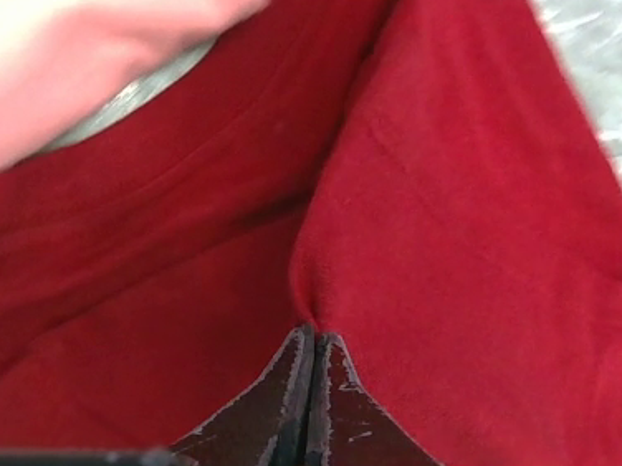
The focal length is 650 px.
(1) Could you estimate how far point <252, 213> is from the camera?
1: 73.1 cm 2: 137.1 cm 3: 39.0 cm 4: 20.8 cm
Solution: 4
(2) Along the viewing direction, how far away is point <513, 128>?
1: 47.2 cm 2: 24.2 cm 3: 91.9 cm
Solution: 2
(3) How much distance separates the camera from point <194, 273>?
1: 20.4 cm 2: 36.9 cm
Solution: 1
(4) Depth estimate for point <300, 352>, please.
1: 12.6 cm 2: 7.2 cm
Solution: 1
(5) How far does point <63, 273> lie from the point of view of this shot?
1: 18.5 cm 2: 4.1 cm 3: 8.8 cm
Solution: 1
